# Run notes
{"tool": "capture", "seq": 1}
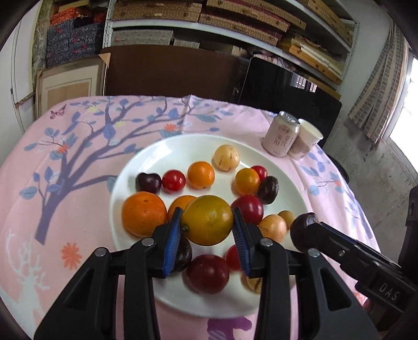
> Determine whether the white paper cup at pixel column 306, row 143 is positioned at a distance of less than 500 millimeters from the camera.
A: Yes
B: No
A
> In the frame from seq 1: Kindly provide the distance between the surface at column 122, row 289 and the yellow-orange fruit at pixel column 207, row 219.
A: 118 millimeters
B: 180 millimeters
A
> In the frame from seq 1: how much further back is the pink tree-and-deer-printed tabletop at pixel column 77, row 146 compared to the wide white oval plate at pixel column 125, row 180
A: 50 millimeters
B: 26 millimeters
A
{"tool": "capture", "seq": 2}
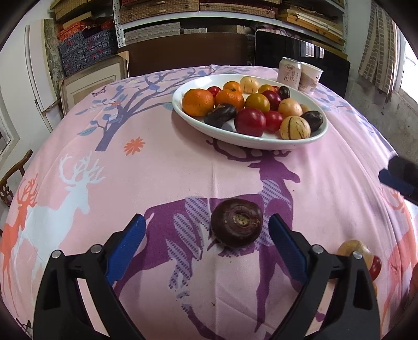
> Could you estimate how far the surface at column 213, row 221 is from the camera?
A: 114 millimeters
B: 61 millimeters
A
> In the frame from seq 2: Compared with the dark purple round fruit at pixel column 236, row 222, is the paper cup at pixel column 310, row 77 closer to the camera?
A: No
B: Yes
A
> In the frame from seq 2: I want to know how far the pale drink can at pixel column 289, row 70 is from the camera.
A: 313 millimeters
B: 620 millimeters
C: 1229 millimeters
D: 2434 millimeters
A
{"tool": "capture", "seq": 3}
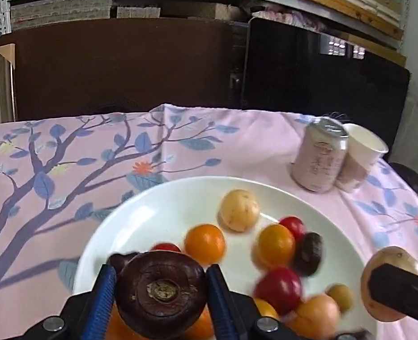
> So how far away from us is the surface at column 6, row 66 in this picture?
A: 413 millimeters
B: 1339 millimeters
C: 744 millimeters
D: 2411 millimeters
C
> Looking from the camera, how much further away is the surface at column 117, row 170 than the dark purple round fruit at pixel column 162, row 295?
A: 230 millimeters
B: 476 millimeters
A
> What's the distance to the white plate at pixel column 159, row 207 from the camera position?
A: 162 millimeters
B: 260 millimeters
B
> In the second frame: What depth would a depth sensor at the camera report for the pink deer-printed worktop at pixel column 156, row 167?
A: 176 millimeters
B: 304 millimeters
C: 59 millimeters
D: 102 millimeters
A
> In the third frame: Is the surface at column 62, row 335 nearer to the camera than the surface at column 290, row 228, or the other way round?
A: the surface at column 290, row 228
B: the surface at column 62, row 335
B
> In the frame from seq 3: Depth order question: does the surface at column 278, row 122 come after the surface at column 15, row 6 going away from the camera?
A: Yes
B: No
B
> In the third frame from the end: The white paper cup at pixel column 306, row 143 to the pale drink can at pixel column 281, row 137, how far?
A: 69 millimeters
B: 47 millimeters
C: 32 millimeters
A
